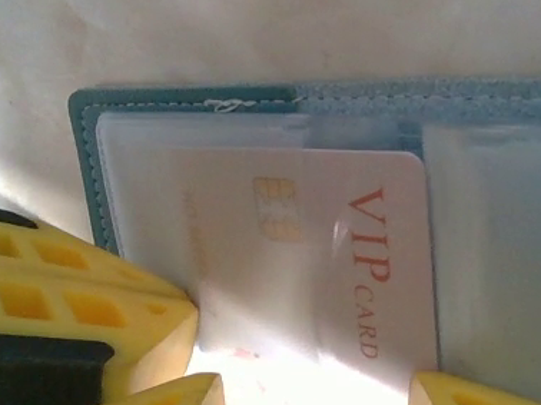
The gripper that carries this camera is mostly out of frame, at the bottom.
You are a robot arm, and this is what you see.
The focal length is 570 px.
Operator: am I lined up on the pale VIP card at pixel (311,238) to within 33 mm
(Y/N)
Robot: Y
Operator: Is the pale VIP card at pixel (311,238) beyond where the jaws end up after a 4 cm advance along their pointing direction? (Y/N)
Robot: N
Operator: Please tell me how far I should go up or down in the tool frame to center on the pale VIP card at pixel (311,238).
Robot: up 20 mm
